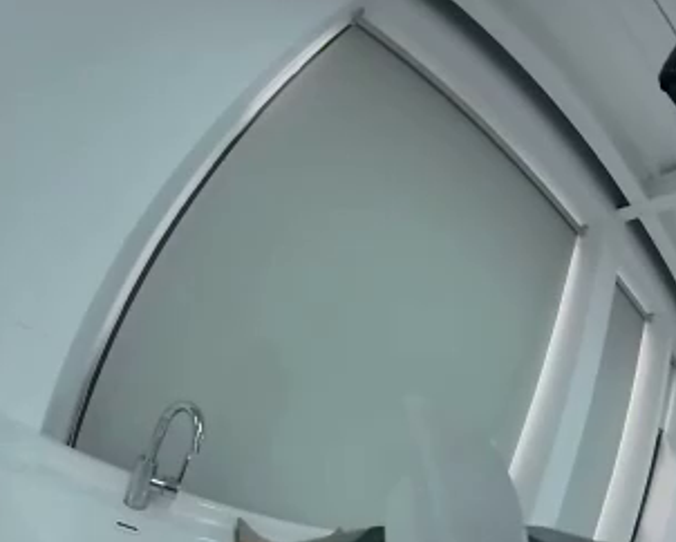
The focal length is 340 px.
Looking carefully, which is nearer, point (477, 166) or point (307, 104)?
point (307, 104)

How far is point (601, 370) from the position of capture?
1534 mm

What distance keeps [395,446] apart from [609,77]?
196.1 centimetres

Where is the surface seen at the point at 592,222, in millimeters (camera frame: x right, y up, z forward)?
(1411, 367, 1635)

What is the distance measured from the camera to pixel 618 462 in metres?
1.434

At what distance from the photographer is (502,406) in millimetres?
1243

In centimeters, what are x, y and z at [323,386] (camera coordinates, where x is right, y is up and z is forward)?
(-5.6, -35.4, 103.8)

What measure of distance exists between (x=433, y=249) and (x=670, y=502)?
2803 millimetres

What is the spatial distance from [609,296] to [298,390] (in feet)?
5.386

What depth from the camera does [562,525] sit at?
1192mm

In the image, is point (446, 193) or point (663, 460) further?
point (663, 460)

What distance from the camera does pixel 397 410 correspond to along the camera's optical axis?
1093 millimetres

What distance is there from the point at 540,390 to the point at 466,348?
19.64 inches

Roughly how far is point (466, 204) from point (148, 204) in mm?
1138

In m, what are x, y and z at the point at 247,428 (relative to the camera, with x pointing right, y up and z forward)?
(-0.284, -0.440, 0.940)

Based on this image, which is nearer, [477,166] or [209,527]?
[209,527]

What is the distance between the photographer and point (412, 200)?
131.1cm

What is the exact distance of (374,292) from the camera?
1.172 meters

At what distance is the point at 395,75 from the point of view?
4.680 ft

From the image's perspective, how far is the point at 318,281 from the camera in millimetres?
1117

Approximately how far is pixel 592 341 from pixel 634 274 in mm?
839

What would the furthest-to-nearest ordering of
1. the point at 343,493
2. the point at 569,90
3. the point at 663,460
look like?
1. the point at 663,460
2. the point at 569,90
3. the point at 343,493

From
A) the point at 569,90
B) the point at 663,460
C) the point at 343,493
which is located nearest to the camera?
the point at 343,493
